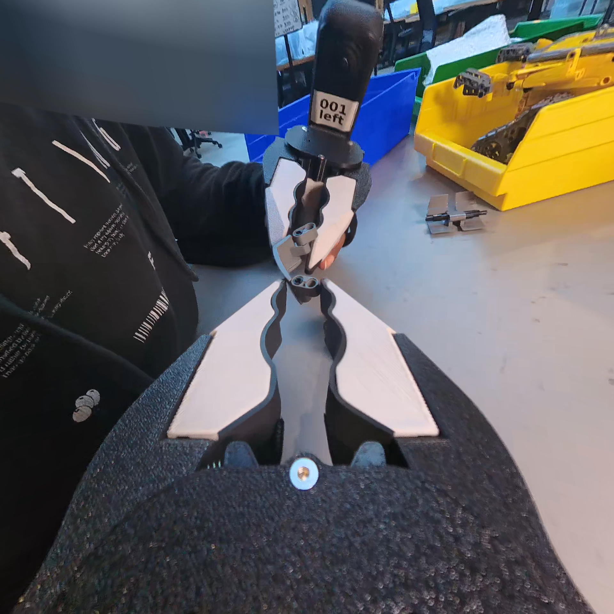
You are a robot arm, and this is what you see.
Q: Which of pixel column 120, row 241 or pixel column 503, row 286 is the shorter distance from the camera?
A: pixel column 120, row 241
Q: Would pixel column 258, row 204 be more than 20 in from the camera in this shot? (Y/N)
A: N
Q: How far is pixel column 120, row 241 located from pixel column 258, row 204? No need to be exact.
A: 7 in
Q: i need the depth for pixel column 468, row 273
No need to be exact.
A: 10 in
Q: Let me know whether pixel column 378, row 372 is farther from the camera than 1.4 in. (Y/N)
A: Y
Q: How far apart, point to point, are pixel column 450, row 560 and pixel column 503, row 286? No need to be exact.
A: 10 in
